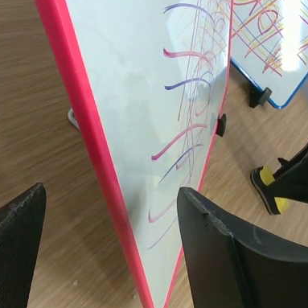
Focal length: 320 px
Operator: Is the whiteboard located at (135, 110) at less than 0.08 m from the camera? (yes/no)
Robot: no
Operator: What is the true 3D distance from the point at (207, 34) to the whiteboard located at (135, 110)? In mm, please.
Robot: about 156 mm
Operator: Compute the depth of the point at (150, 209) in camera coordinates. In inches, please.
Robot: about 7.1 in
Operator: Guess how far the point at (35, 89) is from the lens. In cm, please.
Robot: about 27.4 cm
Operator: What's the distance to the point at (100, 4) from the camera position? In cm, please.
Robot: about 9.9 cm
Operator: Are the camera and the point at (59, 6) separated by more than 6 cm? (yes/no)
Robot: yes
